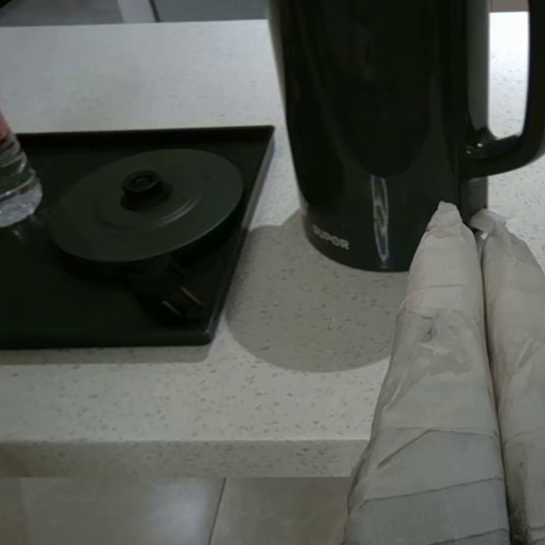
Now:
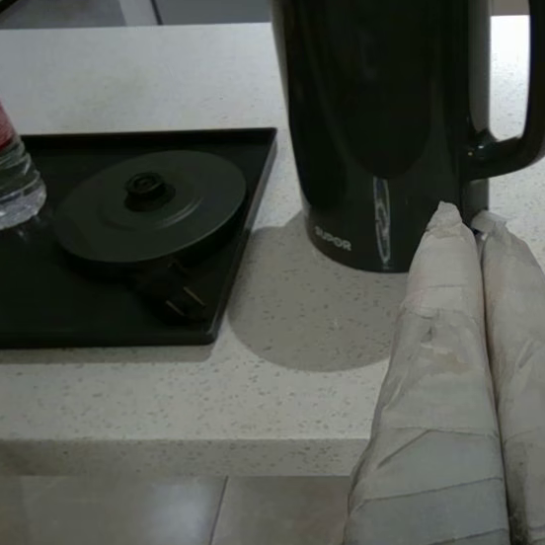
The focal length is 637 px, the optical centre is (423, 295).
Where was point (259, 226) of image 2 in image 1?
[256, 225]
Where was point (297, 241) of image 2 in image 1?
[295, 240]
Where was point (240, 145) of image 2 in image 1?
[237, 143]
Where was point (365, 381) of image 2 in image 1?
[364, 381]
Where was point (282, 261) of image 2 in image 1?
[280, 260]
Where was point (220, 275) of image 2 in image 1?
[217, 275]
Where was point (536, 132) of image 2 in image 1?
[535, 130]
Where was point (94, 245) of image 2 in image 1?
[90, 244]
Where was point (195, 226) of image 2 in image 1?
[192, 225]
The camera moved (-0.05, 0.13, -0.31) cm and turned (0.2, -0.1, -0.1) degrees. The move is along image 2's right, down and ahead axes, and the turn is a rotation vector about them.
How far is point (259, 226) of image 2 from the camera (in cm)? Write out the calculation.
Same point in image 1: (256, 225)
Lens distortion: small
Without the rotation = (256, 225) rotated by (-0.2, 0.1, 0.1) degrees = (257, 227)
Parallax in x = 257 − 259 = -2 px, too small to triangulate
Depth by eye ≈ 47.4 cm
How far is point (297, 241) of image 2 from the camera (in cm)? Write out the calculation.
Same point in image 1: (295, 240)
Lens distortion: small
Without the rotation = (295, 240) rotated by (-0.2, 0.1, 0.1) degrees = (296, 242)
Parallax in x = 296 − 297 = -1 px, too small to triangulate
Depth by eye ≈ 46.3 cm
